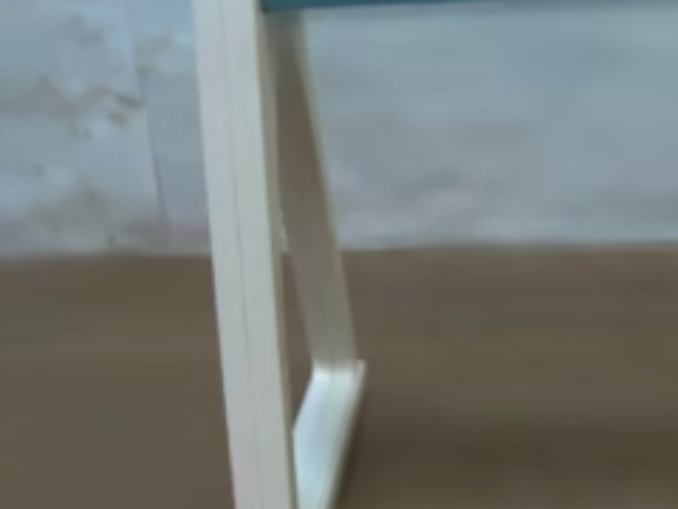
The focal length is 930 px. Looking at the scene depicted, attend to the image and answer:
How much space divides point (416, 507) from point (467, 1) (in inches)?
8.26

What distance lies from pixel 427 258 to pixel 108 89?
23.8 cm

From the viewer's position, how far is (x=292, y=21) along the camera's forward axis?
33.1cm

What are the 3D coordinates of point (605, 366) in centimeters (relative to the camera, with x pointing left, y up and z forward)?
(-14.2, -5.9, 47.7)

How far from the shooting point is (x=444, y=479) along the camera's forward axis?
40.5 centimetres

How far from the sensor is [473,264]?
23.81 inches

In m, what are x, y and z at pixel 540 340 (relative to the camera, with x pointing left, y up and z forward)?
(-0.114, -0.048, 0.508)

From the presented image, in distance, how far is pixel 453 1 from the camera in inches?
11.79

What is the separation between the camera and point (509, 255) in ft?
2.012

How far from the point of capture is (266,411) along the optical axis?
0.326 m

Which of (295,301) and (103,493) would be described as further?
(295,301)

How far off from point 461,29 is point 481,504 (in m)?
0.318

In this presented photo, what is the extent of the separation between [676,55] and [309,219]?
29.3 centimetres

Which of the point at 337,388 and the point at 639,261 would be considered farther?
the point at 639,261

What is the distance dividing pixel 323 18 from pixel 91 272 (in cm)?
23.1

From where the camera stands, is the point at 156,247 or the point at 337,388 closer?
the point at 337,388

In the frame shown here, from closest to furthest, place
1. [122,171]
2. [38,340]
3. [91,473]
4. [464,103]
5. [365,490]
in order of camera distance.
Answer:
[365,490], [91,473], [38,340], [464,103], [122,171]

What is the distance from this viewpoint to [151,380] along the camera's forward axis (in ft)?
1.664

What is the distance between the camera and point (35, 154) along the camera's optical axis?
0.655 m

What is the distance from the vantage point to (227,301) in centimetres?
32.0

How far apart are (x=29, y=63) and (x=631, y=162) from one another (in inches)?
15.70

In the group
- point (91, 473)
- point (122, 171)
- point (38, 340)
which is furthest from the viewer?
point (122, 171)

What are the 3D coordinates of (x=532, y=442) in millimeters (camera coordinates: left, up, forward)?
(-91, -88, 422)
